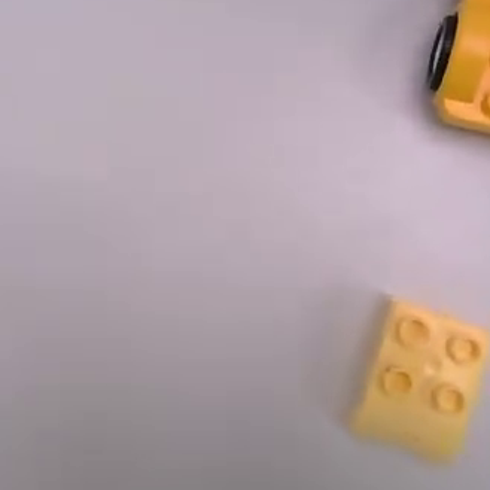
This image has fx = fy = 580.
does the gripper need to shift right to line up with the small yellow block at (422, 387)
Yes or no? Yes.
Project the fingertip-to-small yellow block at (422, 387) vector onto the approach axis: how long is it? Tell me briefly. 0.063 meters forward.
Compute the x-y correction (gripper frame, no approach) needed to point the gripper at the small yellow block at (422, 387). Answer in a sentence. It's 0.064 meters right and 0.067 meters down.
